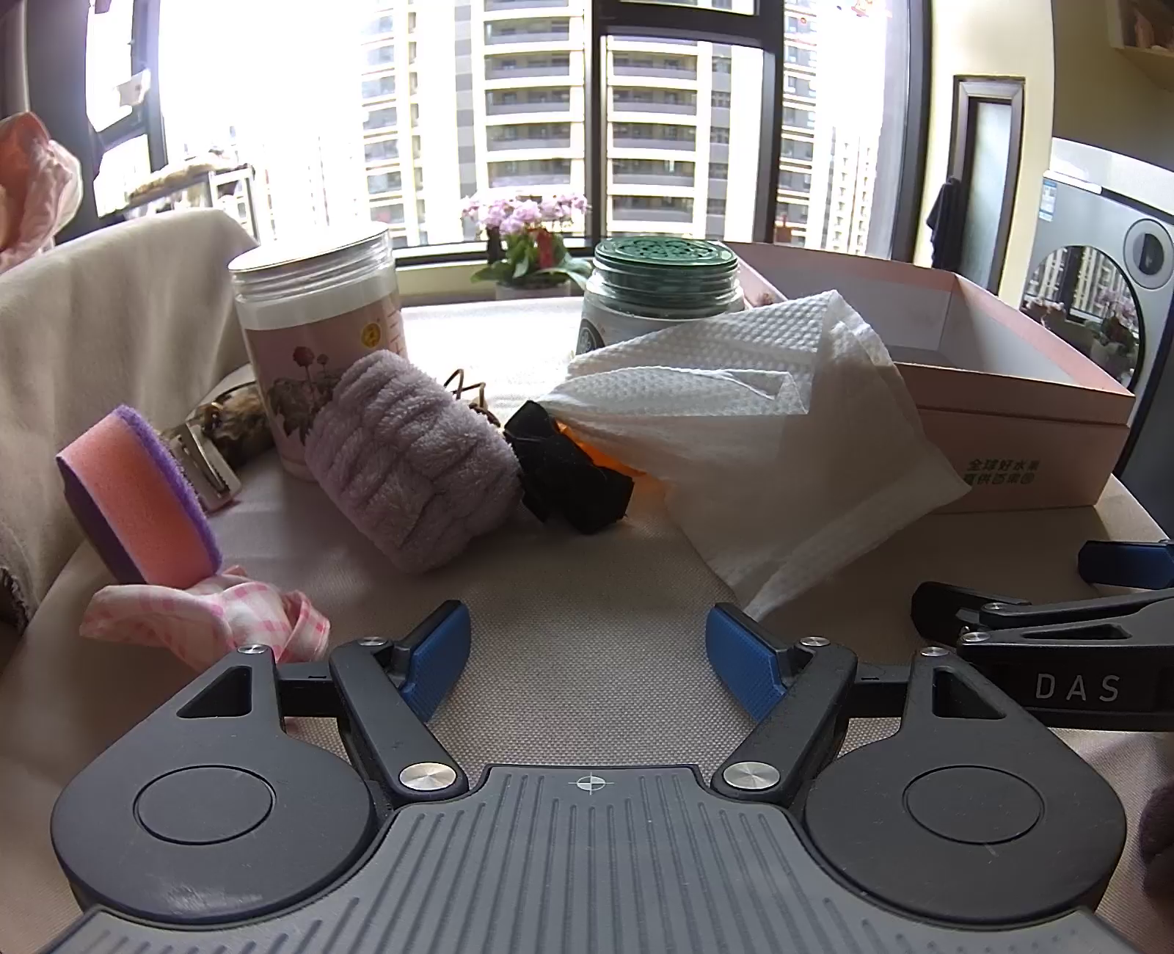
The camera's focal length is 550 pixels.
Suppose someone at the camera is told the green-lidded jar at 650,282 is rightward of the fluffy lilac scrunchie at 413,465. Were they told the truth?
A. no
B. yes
B.
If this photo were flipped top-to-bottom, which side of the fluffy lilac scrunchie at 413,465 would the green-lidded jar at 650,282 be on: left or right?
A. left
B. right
B.
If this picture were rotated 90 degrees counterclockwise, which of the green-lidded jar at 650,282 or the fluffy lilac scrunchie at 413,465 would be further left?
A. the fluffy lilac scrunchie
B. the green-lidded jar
B.
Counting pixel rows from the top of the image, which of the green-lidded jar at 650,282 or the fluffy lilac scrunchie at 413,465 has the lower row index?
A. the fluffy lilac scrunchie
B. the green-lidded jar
B.
